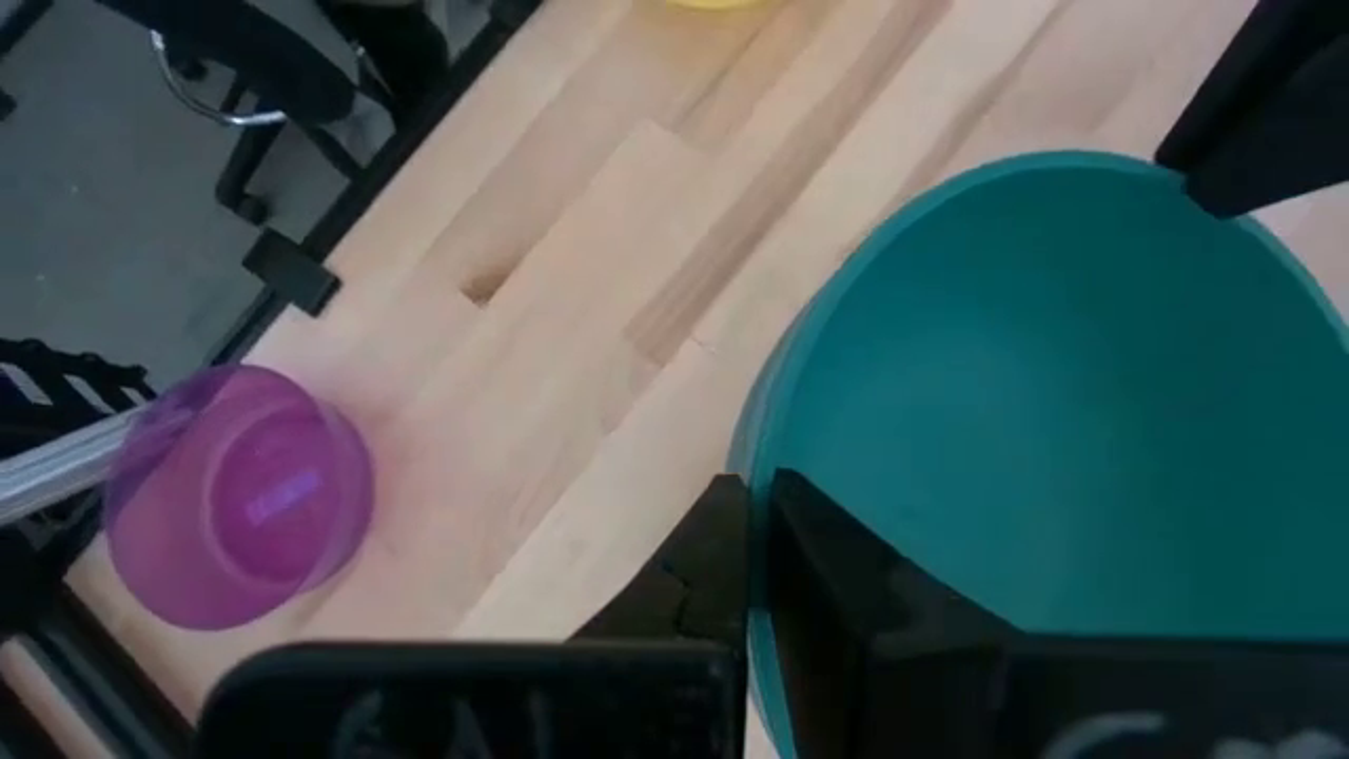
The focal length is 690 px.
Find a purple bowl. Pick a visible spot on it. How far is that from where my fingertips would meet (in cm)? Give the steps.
Where the fingertips would meet: at (743, 500), depth: about 10.9 cm
Purple bowl: at (241, 483), depth: about 34.9 cm
Forward = object depth - fingertip depth = 34.9 - 10.9 = 24.0 cm
Right of the fingertips: about -23.5 cm
Down from the fingertips: about 3.3 cm
Distance = sqrt(forward^2 + right^2 + down^2) = sqrt(24.0^2 + (-23.5)^2 + 3.3^2) = 33.8 cm
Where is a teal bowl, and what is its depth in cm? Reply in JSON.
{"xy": [1050, 388], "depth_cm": 16.4}
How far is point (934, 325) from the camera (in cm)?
15.8
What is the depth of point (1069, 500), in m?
0.165
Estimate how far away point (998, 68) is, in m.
0.338
